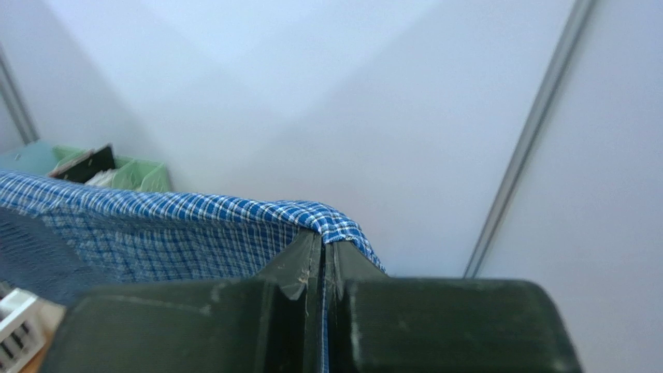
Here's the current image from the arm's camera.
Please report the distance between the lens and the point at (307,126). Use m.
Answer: Around 0.751 m
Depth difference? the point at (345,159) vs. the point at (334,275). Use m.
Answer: Around 0.693 m
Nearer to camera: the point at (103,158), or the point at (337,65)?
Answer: The point at (337,65)
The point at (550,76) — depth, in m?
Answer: Around 0.592 m
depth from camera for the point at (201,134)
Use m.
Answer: Around 0.812 m
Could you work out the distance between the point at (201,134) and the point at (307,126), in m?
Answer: Around 0.268 m
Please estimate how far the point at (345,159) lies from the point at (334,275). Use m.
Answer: Around 0.699 m
